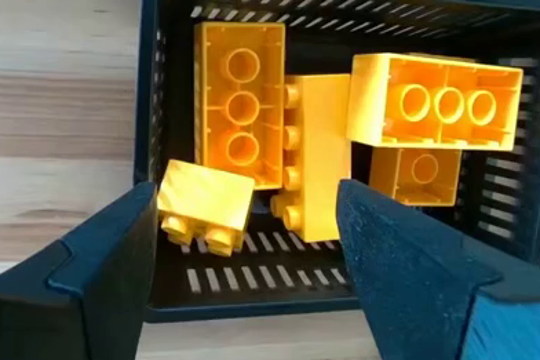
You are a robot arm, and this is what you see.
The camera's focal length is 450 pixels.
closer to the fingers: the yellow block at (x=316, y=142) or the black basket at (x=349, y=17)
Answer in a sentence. When the yellow block at (x=316, y=142) and the black basket at (x=349, y=17) are compared by distance to the fingertips, the closer is the yellow block.
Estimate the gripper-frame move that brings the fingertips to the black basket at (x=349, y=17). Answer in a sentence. The fingertips will meet the black basket at (x=349, y=17) after a gripper-frame move of 4.4 cm to the right, 3.3 cm up and 8.0 cm forward.
